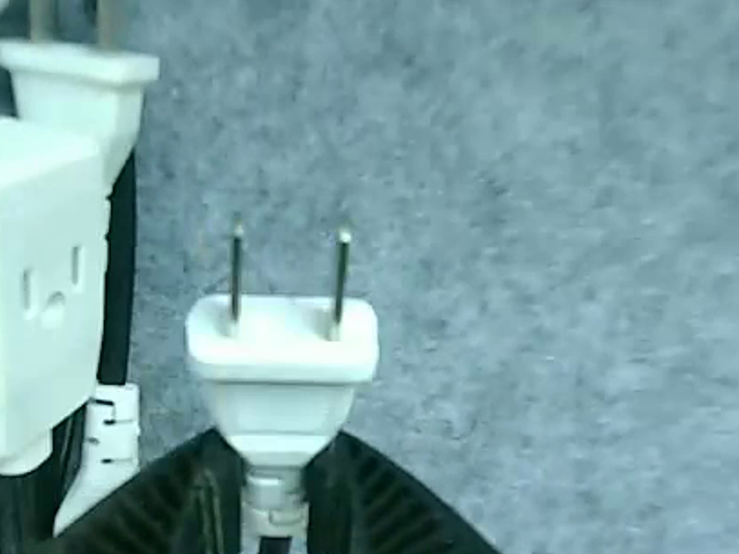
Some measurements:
[request] Does the spot at pixel (287, 449) or the spot at pixel (581, 496) sit farther from the camera? Reply in plain English.
[reply] In this photo, of the spot at pixel (287, 449) and the spot at pixel (581, 496), the more distant one is the spot at pixel (581, 496).
[request] Is it the white plug at (282, 356) or the spot at pixel (545, 207) that's farther from the camera? Reply in plain English.
[reply] In this photo, of the white plug at (282, 356) and the spot at pixel (545, 207), the more distant one is the spot at pixel (545, 207).
[request] Report the depth value at the spot at pixel (211, 120). [m] Reply in plain English.
[reply] The camera is separated from the spot at pixel (211, 120) by 0.149 metres.
[request] Pick the nearer of the spot at pixel (509, 538) and the spot at pixel (278, 97). Reply in plain English.
[reply] Checking the spot at pixel (509, 538) against the spot at pixel (278, 97), the one with less depth is the spot at pixel (278, 97).
[request] Estimate depth: the spot at pixel (373, 295). [m] Reply in plain English.
[reply] The distance from the camera to the spot at pixel (373, 295) is 0.161 metres.
